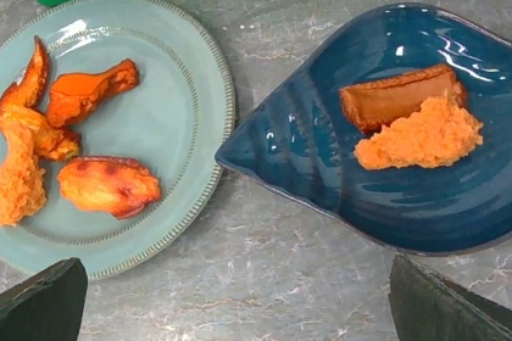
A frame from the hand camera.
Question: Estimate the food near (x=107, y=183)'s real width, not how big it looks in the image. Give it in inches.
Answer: ~1.4 inches

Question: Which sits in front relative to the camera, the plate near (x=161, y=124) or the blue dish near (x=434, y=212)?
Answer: The blue dish

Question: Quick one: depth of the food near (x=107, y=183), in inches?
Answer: ~13.8 inches

